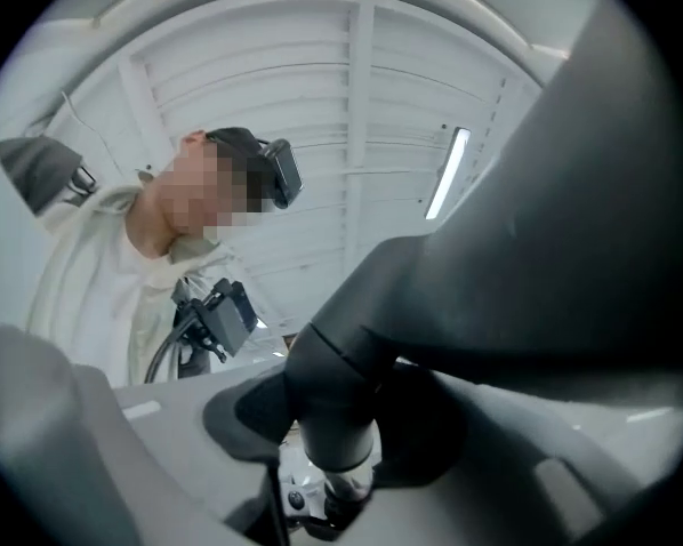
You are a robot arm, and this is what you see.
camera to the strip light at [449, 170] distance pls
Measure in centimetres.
About 152.5 cm from the camera.
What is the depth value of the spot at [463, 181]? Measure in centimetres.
203.9 cm.
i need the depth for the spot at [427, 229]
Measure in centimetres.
Its depth is about 279.0 cm.
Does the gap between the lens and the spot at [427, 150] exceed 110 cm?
yes
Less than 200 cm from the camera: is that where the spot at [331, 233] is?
no
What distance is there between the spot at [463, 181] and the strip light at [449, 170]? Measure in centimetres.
Straight line: 83.2 cm.
